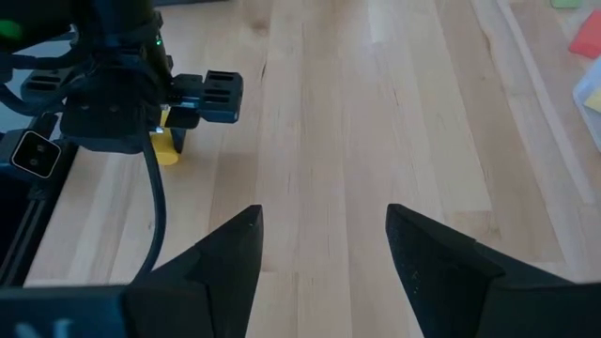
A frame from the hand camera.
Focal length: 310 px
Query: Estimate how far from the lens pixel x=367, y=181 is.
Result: 31.8 cm
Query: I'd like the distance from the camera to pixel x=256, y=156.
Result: 34.7 cm
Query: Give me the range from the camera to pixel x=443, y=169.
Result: 31.5 cm
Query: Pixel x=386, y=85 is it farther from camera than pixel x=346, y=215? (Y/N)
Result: Y
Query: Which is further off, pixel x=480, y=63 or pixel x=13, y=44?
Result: pixel x=480, y=63
